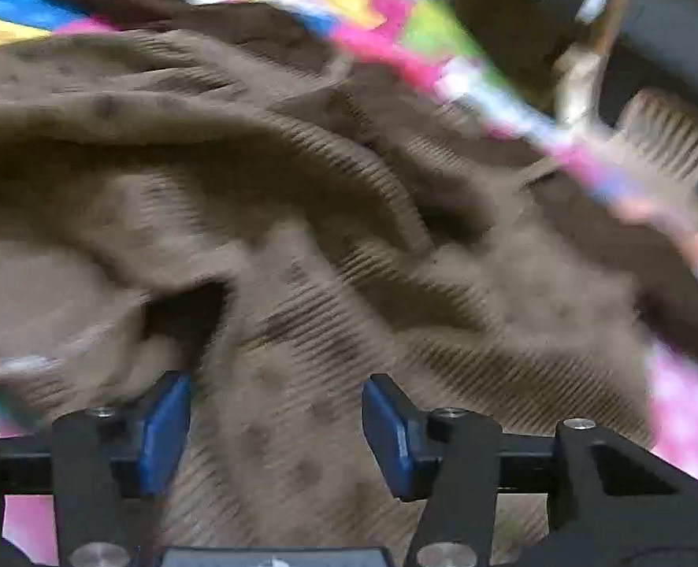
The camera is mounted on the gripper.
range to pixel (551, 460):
8.7 cm
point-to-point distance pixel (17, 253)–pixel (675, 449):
31.4 cm
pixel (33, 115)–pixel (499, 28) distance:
155.7 cm
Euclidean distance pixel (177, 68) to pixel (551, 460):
30.0 cm
